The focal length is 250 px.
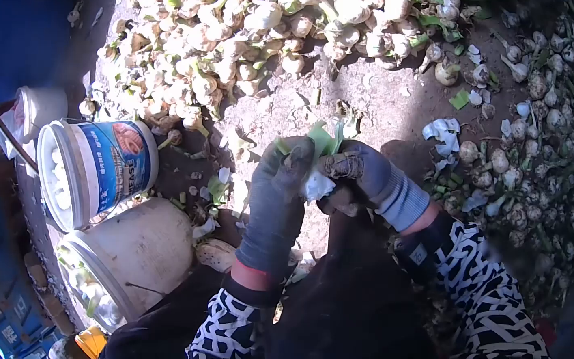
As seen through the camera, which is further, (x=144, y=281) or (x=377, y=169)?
(x=144, y=281)

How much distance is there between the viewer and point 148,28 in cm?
50.9

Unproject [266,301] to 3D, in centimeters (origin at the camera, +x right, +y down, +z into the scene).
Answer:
(-2.5, 15.3, 28.6)

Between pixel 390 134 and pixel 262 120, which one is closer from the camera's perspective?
pixel 390 134

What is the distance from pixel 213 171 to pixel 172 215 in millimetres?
177

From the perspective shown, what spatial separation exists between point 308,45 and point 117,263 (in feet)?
2.065

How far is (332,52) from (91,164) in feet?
1.894

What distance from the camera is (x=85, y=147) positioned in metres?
0.433

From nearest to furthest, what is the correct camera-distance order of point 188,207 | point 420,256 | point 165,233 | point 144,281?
1. point 420,256
2. point 144,281
3. point 165,233
4. point 188,207

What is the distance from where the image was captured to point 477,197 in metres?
0.471

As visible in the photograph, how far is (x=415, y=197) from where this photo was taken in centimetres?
27.9

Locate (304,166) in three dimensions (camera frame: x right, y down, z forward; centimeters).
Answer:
(1.8, -1.4, 26.1)

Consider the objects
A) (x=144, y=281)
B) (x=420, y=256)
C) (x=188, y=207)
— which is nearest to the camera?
(x=420, y=256)

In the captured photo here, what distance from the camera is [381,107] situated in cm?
50.4

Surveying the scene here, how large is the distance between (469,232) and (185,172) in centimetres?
66.7

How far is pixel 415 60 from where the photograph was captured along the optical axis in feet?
1.473

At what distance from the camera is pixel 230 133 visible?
597mm

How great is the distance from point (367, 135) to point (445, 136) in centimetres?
18.3

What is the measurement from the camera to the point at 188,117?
1.864 ft

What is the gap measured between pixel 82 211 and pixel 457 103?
890 mm

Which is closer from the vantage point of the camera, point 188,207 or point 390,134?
point 390,134

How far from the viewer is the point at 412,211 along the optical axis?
28.1 cm

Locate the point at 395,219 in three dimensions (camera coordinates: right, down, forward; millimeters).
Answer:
(140, 51, 298)
